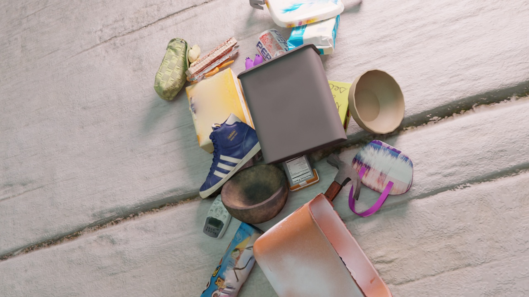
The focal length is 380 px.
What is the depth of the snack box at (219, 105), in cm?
103.9
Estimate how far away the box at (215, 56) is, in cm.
107.4
